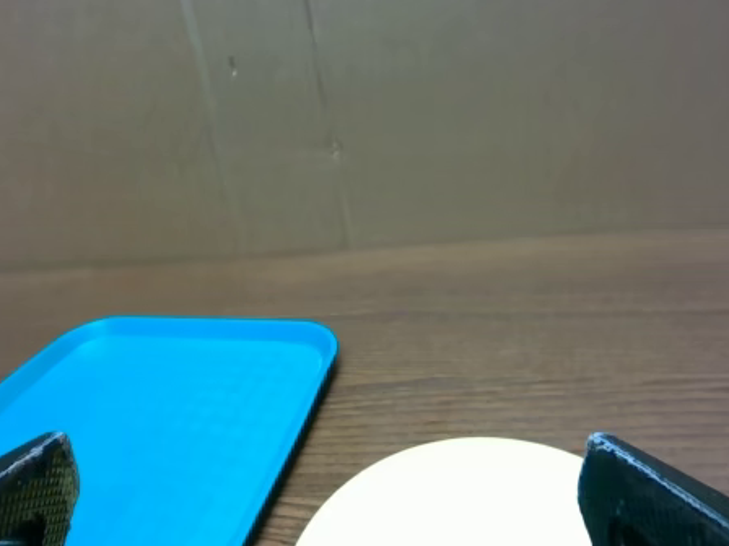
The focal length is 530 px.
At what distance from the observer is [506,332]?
0.443 metres

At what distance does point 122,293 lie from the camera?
630 mm

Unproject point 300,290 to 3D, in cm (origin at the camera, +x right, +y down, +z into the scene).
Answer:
(-7.1, 1.8, 56.9)

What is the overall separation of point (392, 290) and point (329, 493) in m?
0.255

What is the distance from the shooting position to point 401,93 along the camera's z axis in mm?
563

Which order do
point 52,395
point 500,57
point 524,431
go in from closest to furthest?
point 524,431
point 52,395
point 500,57

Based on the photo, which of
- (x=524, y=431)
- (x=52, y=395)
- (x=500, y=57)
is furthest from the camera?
(x=500, y=57)

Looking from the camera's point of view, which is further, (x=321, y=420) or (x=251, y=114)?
(x=251, y=114)

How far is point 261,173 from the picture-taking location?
0.630 metres

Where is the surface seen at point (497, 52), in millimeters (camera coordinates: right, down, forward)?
(130, -219, 531)

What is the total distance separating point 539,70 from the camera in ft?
1.744

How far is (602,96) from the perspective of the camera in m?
0.532

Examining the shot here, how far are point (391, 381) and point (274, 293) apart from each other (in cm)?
21.1

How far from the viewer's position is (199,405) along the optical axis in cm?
40.4

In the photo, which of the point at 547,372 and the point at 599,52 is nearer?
the point at 547,372

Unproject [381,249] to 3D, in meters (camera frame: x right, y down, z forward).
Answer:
(0.019, -0.028, 0.633)

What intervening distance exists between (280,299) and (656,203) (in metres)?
0.404

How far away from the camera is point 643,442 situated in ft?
1.056

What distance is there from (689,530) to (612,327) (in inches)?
15.39

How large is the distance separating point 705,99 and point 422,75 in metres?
0.268

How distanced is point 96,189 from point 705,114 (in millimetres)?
704

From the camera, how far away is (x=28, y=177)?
27.35 inches

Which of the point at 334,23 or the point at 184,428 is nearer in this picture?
the point at 184,428
